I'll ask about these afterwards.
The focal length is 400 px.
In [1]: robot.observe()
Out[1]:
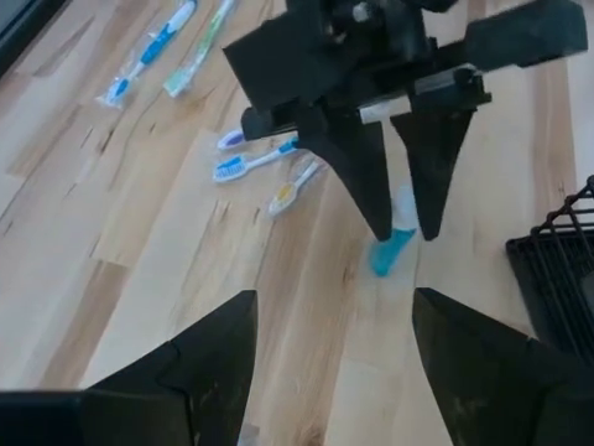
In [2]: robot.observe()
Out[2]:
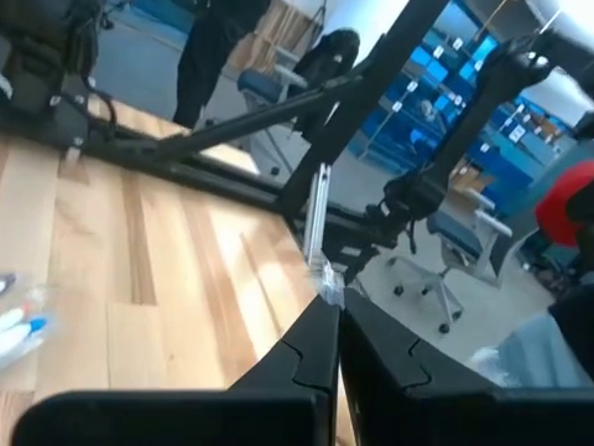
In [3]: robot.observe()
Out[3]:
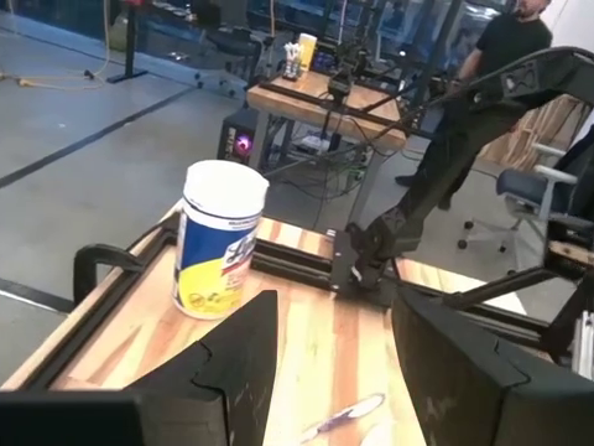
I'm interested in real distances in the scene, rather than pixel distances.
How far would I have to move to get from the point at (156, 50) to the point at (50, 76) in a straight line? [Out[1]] About 4.4 in.
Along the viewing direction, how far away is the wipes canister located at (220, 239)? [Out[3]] About 20.4 in.
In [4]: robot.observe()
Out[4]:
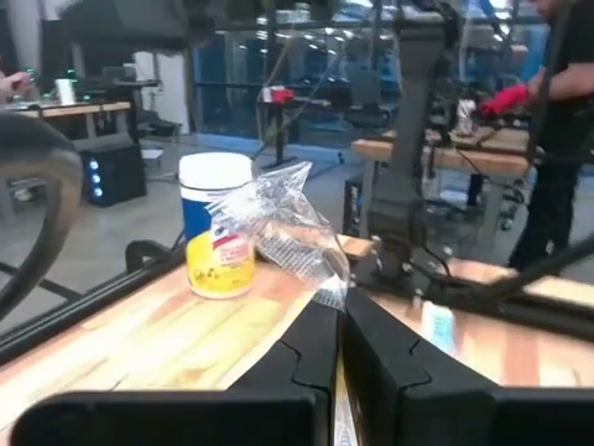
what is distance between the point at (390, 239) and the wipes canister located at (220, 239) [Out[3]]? About 11.2 in.
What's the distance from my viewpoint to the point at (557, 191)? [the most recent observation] About 69.1 in.
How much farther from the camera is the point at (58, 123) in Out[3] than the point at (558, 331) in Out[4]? 97.4 in.
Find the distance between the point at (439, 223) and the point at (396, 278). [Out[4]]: About 94.2 in.
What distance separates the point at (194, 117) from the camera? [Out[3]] About 151.6 in.
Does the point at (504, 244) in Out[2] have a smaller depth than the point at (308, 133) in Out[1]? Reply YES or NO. NO.
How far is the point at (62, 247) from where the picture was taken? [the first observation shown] About 13.0 in.
